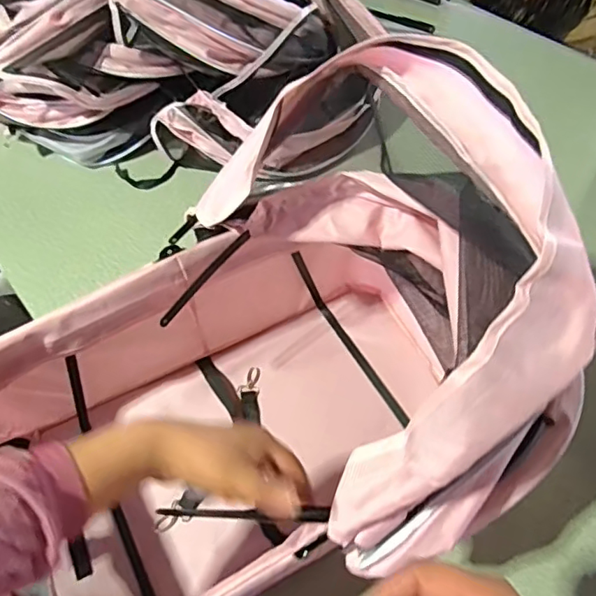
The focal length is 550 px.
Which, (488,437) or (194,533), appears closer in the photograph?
(488,437)

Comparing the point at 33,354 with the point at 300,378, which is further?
the point at 300,378

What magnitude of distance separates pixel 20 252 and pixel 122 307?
556mm

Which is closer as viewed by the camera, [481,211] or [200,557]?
[481,211]

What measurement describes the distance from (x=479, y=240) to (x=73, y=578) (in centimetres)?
58.1

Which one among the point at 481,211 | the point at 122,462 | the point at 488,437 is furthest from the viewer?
the point at 481,211

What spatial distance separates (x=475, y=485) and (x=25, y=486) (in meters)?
0.316

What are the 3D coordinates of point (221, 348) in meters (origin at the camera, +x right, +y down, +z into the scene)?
(-0.108, 0.072, 0.775)

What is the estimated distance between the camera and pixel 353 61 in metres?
0.467

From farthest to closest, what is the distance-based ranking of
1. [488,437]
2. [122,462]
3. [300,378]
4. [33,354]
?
[300,378] → [33,354] → [122,462] → [488,437]

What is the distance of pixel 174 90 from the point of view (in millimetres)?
1033

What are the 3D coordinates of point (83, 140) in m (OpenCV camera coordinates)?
(-0.405, -0.296, 1.034)

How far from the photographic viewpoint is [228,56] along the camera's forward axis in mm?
977

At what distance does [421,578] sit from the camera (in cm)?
28.3

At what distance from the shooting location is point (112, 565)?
2.096 feet

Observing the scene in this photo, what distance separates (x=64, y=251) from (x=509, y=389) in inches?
35.07

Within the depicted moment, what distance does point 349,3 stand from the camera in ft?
3.568

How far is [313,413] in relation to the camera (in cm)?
72.3

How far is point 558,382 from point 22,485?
34.1 cm

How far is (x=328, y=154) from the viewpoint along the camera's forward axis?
3.403ft

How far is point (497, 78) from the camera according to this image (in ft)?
1.274

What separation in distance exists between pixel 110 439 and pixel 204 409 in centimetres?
33.1

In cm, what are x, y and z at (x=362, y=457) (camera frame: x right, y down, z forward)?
(4.9, 12.0, 41.1)
